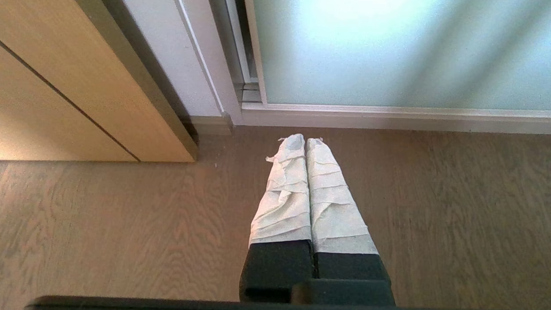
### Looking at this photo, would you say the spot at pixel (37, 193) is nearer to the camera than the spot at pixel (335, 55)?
no

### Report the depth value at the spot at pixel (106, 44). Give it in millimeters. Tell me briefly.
Roughly 388 mm from the viewpoint.

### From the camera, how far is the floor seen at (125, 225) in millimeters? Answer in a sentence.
The depth is 735 mm.

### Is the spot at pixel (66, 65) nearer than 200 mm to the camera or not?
no

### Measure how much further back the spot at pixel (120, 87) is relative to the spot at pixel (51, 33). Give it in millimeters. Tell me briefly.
About 101 mm further away.

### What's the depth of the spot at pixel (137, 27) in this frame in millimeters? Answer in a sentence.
That's 499 mm.

